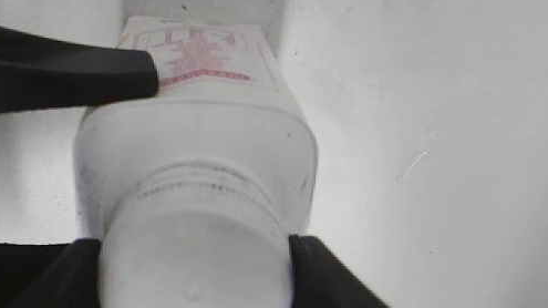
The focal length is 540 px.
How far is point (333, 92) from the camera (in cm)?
20.6
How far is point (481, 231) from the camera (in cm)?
23.3
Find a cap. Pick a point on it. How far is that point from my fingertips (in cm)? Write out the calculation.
Where the fingertips would meet: pixel (196, 278), depth ≈ 12.1 cm
Cap: pixel (194, 289), depth ≈ 10.2 cm
Ahead = object depth - fingertip depth = 10.2 - 12.1 = -1.9 cm
Right of the fingertips ≈ 0.0 cm
Down from the fingertips ≈ -0.2 cm
Distance = √(ahead² + right² + down²) = √((-1.9)² + 0.0² + (-0.2)²) = 1.9 cm
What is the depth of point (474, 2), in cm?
18.9
